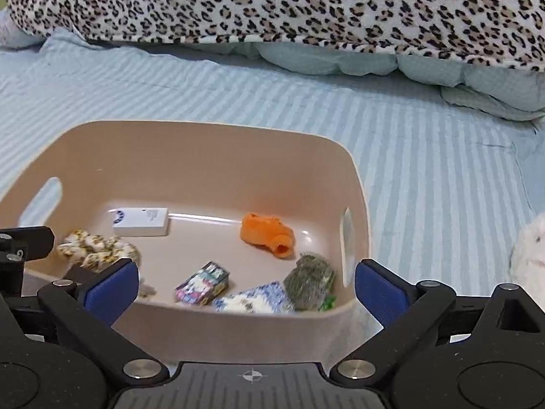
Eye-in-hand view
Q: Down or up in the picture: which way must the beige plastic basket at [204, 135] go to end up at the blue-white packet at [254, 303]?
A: down
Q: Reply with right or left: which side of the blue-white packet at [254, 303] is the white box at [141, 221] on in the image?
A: left
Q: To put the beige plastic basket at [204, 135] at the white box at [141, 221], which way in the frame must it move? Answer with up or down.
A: down
